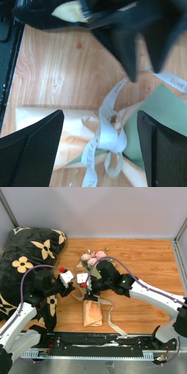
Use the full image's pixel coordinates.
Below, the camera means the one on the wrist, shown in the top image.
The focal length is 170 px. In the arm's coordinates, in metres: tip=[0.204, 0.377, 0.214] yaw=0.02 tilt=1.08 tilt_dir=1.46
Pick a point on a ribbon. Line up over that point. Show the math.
Ribbon: at (108, 137)
Spot straight below the gripper: (84, 119)
Offset right in the image ≈ 0.030 m
Offset up in the image ≈ -0.025 m
Image right, in the arm's axes = (cos(yaw), sin(yaw)) = (cos(0.02), sin(0.02)) = (1.000, 0.020)
Image up, in the arm's axes = (-sin(yaw), cos(yaw)) = (-0.020, 1.000)
Move = offset right · image right + offset up · image up = 0.030 · (1.000, 0.020) + (-0.025) · (-0.020, 1.000) = (0.030, -0.024) m
Target = tip + move = (0.204, 0.377) + (0.030, -0.024) = (0.234, 0.353) m
Length of the move = √(0.030² + (-0.024)²) = 0.038 m
Lined up to begin with (within 0.02 m)? 0.038 ≥ 0.02, so no
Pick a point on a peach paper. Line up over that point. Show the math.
Peach paper: at (32, 116)
Spot straight below the gripper: (84, 119)
Offset right in the image ≈ -0.084 m
Offset up in the image ≈ 0.006 m
Image right, in the arm's axes = (cos(yaw), sin(yaw)) = (cos(0.02), sin(0.02)) = (1.000, 0.020)
Image up, in the arm's axes = (-sin(yaw), cos(yaw)) = (-0.020, 1.000)
Move = offset right · image right + offset up · image up = -0.084 · (1.000, 0.020) + 0.006 · (-0.020, 1.000) = (-0.084, 0.004) m
Target = tip + move = (0.204, 0.377) + (-0.084, 0.004) = (0.120, 0.381) m
Length of the move = √((-0.084)² + 0.004²) = 0.084 m
Lined up to begin with (within 0.02 m)? 0.084 ≥ 0.02, so no
